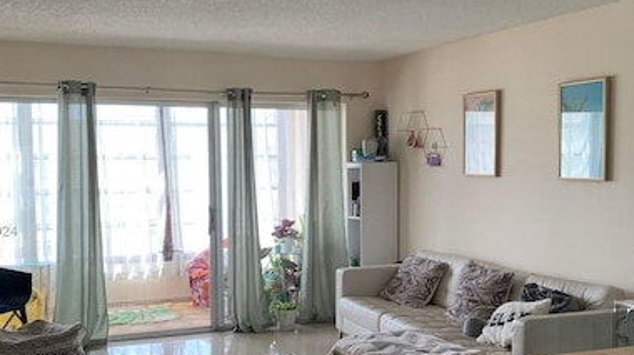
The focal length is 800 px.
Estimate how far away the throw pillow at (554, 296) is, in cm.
493.4
